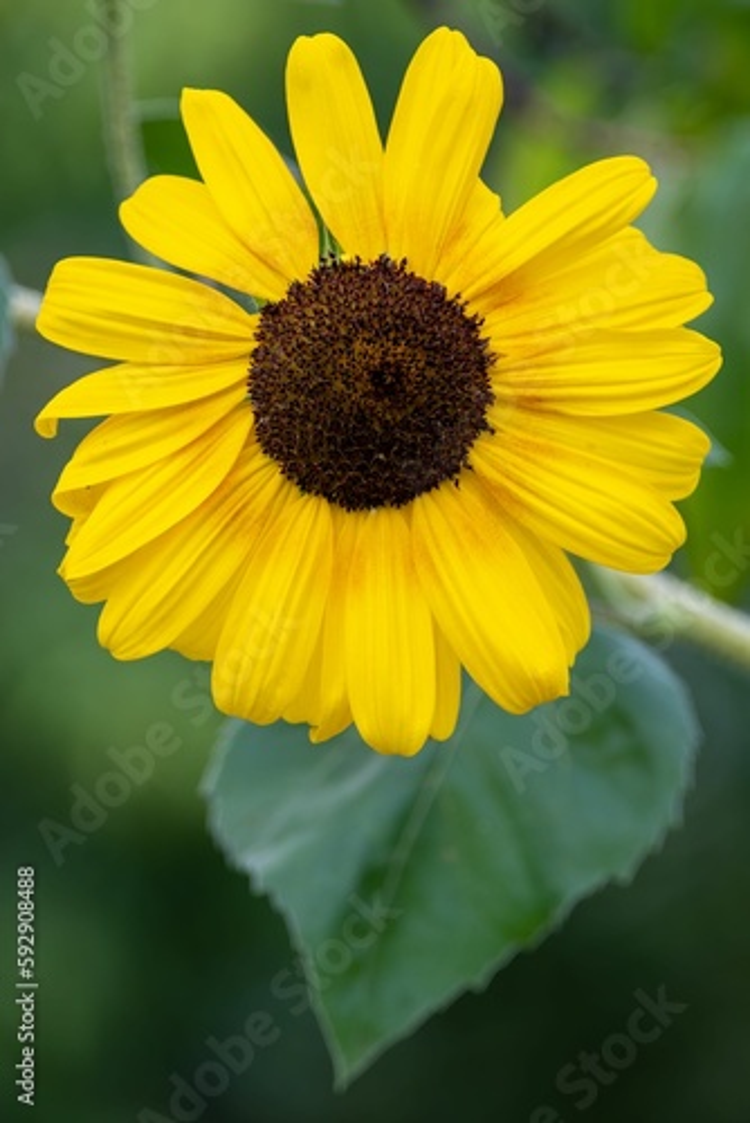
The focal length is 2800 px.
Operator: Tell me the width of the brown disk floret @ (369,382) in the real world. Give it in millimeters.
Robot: 34 millimeters
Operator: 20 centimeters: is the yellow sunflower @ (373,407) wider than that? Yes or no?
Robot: no
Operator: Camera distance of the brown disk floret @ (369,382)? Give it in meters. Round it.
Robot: 0.39 meters
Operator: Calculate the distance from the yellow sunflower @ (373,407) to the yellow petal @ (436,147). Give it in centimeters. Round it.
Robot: 4 centimeters
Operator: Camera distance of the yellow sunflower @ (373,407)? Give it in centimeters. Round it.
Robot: 39 centimeters
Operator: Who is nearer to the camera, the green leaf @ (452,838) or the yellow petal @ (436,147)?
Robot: the yellow petal
